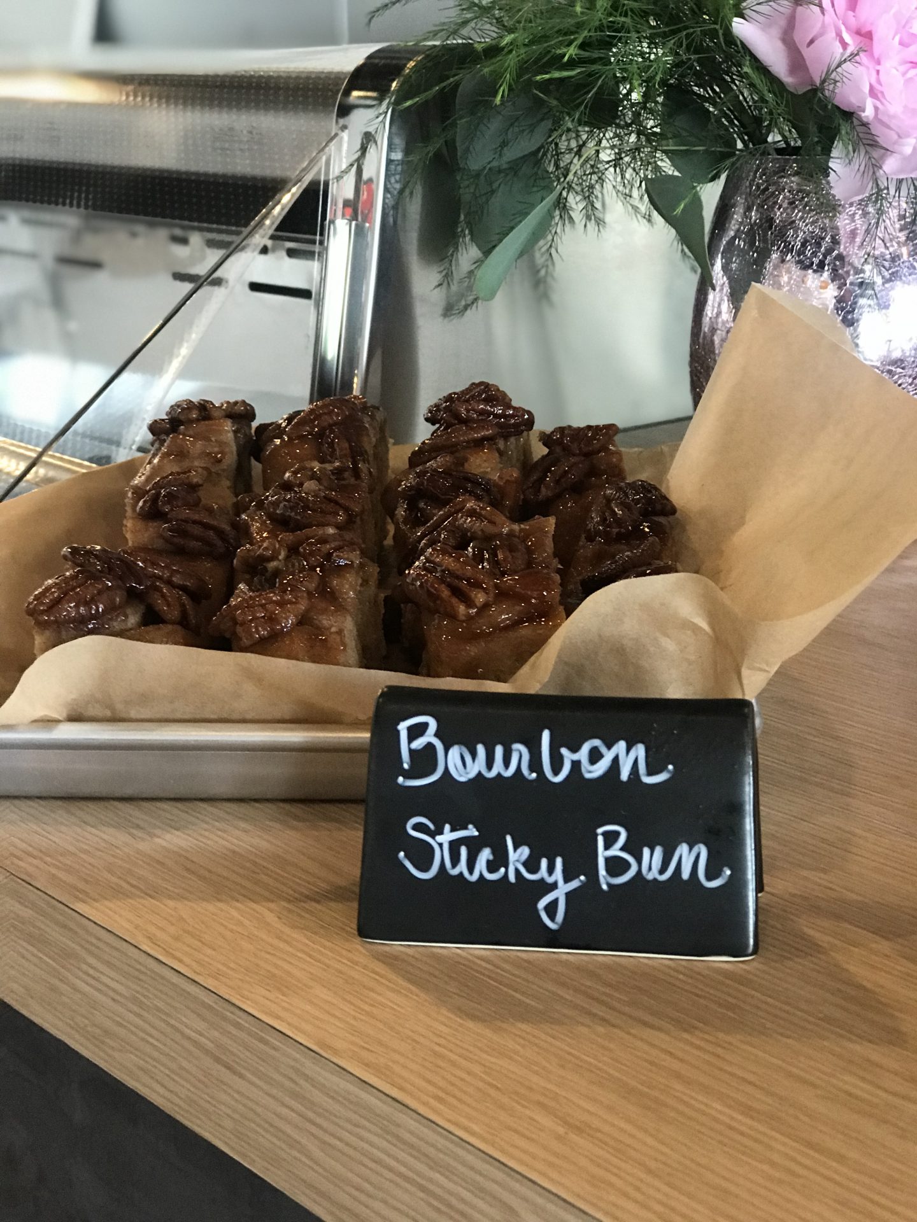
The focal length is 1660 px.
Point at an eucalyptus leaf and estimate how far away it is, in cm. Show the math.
Pixel: (514, 248)
Endpoints: (477, 294), (560, 188)
Span in the image = sqrt((560 - 477)^2 + (294 - 188)^2) = 135 px
True span ≈ 6.6 cm
Distance = focal length * true span / span in the image = 1660 * 6.6 / 135 = 81.2 cm
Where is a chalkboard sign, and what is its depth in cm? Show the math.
Pixel: (560, 824)
Endpoints: (366, 813), (754, 835)
Span in the image = sqrt((754 - 366)^2 + (835 - 813)^2) = 389 px
True span ≈ 12.1 cm
Distance = focal length * true span / span in the image = 1660 * 12.1 / 389 = 51.6 cm
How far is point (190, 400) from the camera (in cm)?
77.9
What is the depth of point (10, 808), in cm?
57.9
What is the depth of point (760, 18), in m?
0.709
